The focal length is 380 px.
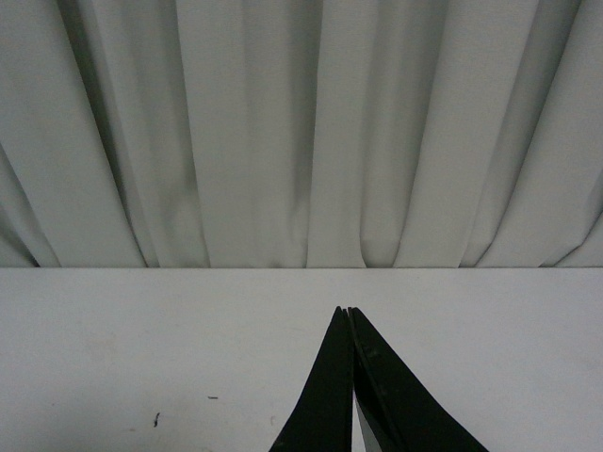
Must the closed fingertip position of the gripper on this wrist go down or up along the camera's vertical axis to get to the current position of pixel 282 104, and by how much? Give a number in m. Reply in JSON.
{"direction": "up", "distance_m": 0.163}

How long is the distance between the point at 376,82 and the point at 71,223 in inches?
17.57

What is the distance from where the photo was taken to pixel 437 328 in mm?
472

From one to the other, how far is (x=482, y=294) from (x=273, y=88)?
39.4cm

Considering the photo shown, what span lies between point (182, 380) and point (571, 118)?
51.6 cm

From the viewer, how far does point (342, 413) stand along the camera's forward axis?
0.066 m

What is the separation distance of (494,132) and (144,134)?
15.90 inches

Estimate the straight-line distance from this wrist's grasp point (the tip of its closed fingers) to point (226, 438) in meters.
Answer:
0.314

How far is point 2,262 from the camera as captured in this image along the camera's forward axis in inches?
22.56

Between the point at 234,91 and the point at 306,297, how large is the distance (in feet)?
0.923

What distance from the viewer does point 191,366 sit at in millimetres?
421

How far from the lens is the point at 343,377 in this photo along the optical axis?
0.240 feet

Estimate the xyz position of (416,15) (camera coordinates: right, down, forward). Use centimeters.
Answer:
(11.7, -21.8, 37.7)

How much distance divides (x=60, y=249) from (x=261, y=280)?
0.991ft

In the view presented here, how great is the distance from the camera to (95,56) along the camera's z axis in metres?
0.414

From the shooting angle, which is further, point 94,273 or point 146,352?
point 94,273

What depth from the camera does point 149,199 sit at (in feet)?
1.616

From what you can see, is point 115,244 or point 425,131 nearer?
point 425,131

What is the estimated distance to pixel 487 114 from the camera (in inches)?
16.17

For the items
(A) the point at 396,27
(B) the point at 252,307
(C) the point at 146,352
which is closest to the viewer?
(A) the point at 396,27

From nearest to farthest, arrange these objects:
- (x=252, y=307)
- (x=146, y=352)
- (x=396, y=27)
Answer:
1. (x=396, y=27)
2. (x=146, y=352)
3. (x=252, y=307)

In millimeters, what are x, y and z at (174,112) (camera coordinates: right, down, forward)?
(-149, -138, 437)

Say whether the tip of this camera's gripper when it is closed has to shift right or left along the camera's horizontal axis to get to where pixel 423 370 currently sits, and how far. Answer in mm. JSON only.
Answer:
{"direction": "right", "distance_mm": 129}

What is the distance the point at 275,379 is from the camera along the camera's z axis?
0.407 metres

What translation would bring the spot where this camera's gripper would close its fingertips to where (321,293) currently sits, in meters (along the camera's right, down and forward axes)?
(0.020, 0.066, 0.429)

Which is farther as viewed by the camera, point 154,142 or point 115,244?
point 115,244

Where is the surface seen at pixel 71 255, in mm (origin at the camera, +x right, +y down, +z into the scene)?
(-348, 38, 561)
